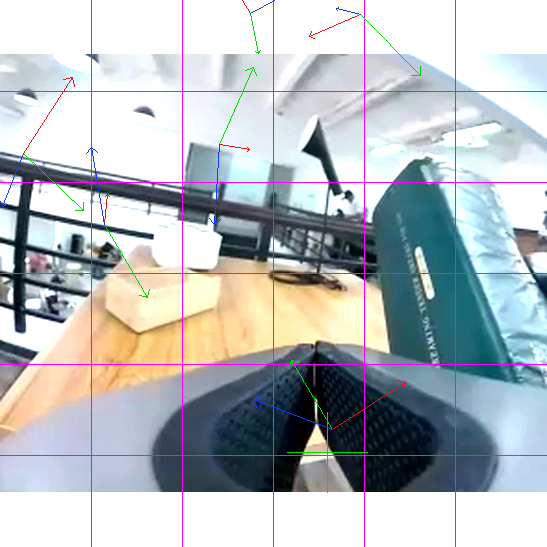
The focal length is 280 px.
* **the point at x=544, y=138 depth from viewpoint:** 1.72 metres.
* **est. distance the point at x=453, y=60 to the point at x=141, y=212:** 6.69 metres.
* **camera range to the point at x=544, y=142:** 1.78 metres.
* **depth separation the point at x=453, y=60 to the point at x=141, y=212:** 5.03 metres.
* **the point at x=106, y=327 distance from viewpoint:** 0.53 metres.
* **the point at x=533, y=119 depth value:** 1.62 metres.
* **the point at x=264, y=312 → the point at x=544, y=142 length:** 3.10 metres.
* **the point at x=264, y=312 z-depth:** 0.78 metres.
